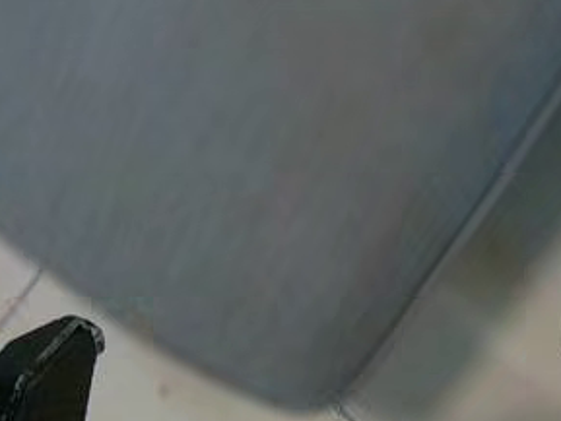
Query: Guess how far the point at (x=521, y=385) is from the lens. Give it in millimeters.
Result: The z-distance from the camera to the point at (x=521, y=385) is 666 millimeters.
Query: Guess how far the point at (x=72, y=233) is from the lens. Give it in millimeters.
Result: The z-distance from the camera to the point at (x=72, y=233) is 346 millimeters.
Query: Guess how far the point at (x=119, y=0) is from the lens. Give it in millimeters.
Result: The z-distance from the camera to the point at (x=119, y=0) is 329 millimeters.
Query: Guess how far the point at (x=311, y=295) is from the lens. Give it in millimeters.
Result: The z-distance from the camera to the point at (x=311, y=295) is 320 millimeters.
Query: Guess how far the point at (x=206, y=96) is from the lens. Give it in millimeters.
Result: The z-distance from the camera to the point at (x=206, y=96) is 322 millimeters.
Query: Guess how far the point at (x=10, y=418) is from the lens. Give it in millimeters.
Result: The z-distance from the camera to the point at (x=10, y=418) is 80 millimeters.
